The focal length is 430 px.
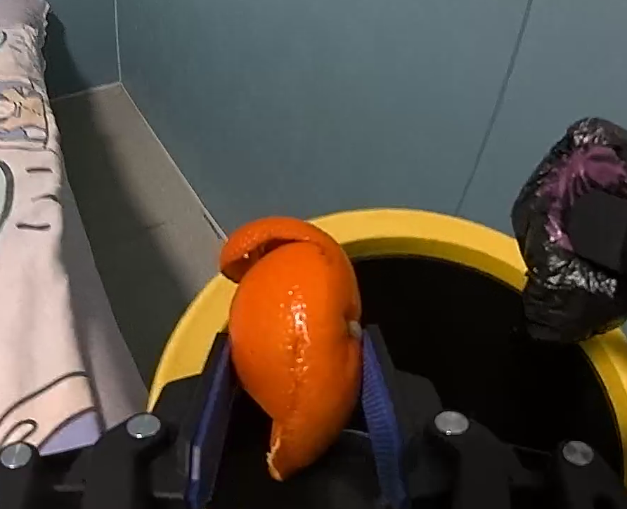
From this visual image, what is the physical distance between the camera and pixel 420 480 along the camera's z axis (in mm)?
66

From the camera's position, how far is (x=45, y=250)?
291 millimetres

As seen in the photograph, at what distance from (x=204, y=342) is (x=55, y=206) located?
255 millimetres

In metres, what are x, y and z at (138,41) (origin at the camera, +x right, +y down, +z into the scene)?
(-0.547, -0.666, 1.157)

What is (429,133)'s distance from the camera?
403mm

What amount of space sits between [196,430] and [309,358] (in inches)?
1.22

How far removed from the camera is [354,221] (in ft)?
0.827

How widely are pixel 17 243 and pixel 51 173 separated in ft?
0.407

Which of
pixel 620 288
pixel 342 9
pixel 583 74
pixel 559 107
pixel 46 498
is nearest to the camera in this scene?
pixel 46 498

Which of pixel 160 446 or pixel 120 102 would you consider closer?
pixel 160 446

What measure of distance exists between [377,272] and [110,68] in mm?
1599

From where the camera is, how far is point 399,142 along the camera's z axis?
0.441 metres

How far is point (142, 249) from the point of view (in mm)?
933

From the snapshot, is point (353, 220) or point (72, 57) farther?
point (72, 57)

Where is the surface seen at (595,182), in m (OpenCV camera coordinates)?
(0.078, -0.019, 0.099)

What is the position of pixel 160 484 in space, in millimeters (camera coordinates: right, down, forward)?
(-27, 41, 65)

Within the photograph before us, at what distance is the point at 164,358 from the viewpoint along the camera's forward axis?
0.171m

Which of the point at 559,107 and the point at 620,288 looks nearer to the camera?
the point at 620,288

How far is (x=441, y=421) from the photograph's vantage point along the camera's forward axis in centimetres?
7.6

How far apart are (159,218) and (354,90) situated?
69.4 cm

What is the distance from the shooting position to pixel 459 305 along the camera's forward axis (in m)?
0.282

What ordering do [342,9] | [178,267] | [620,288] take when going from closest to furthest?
[620,288] → [342,9] → [178,267]

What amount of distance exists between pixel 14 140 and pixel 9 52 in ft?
1.183
